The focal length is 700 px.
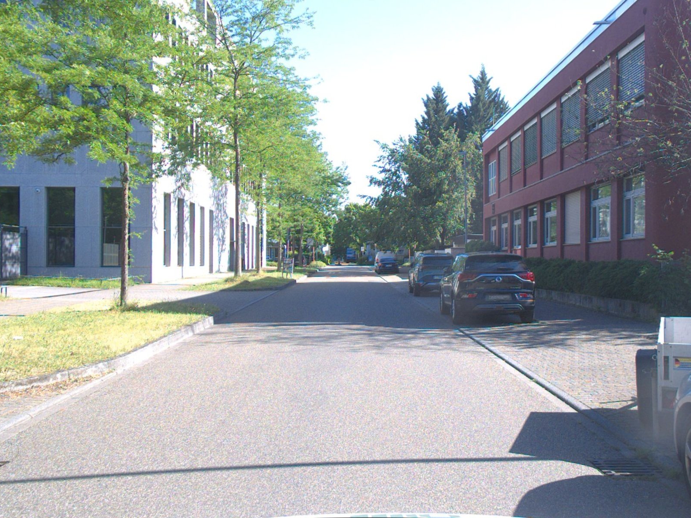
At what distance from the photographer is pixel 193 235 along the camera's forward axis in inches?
1760

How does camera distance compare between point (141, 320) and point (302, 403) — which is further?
point (141, 320)

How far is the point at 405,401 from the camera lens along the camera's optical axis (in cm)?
730

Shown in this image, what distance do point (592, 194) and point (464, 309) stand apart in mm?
11571

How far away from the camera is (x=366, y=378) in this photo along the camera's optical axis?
872 cm

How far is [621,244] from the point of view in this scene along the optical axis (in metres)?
21.7

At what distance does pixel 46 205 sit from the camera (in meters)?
35.3

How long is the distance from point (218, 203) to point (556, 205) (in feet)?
99.4

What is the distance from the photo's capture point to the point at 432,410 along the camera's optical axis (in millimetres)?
6998

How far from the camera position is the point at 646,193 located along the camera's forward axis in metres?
19.2

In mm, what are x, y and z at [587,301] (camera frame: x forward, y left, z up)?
(19740, -6938, -1162)

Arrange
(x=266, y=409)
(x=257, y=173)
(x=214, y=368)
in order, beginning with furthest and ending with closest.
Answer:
(x=257, y=173)
(x=214, y=368)
(x=266, y=409)

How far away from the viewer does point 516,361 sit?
34.0 ft

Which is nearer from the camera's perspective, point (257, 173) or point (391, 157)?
point (257, 173)

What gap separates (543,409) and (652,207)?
1362 centimetres

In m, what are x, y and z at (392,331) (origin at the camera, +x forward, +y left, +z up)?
(14.39, -0.97, -1.42)

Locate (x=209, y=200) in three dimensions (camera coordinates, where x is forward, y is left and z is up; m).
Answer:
(48.99, 9.48, 3.88)

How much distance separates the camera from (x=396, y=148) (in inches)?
2311

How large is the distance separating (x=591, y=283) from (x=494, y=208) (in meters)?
20.9

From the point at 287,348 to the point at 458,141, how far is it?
4777 cm

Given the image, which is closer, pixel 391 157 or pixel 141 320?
pixel 141 320

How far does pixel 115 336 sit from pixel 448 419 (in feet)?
24.2

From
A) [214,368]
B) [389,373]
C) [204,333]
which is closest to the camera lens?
[389,373]
